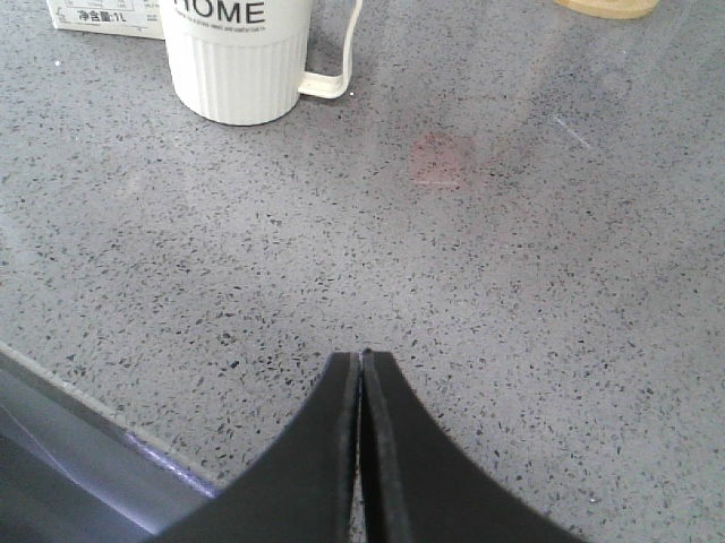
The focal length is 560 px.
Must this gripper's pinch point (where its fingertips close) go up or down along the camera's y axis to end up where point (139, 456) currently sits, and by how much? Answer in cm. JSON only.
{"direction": "down", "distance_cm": 4.4}

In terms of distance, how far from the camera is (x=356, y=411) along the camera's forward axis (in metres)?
0.09

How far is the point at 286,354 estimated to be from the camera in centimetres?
24.2

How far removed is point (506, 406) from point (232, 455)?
4.59 inches

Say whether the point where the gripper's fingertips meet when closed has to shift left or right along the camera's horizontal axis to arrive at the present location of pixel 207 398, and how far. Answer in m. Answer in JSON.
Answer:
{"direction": "left", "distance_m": 0.064}

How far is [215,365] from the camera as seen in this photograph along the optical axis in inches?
9.24

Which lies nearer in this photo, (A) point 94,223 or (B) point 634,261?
(A) point 94,223

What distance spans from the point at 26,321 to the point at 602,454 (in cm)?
24.8

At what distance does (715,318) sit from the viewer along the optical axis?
296 millimetres

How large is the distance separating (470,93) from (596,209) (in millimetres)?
114

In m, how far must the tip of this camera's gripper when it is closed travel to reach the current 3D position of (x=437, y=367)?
0.14

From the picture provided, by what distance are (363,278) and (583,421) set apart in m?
0.12

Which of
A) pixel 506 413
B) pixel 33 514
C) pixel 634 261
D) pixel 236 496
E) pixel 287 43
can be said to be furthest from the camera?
pixel 634 261

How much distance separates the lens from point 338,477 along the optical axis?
0.07m

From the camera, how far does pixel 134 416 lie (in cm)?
21.9

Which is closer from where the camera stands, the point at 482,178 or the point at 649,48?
the point at 482,178

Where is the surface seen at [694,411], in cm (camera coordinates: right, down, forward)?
(15.4, 7.0, 25.9)

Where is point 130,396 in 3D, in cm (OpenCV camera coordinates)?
(-9.0, 5.5, 22.3)

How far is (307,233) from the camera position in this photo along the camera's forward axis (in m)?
0.28

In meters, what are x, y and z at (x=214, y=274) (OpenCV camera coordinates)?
(-0.067, 0.007, 0.260)

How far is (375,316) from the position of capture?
10.30 inches

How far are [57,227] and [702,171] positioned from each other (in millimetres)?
384

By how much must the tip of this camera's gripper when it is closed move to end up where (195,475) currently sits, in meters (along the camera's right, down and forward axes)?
(-0.064, 0.049, 0.093)

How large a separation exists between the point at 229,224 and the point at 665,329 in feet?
0.74

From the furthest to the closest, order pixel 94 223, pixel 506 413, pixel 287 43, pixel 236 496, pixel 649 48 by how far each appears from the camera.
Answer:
pixel 649 48
pixel 287 43
pixel 94 223
pixel 506 413
pixel 236 496

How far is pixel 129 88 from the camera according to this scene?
0.32 meters

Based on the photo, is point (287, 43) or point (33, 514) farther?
point (287, 43)
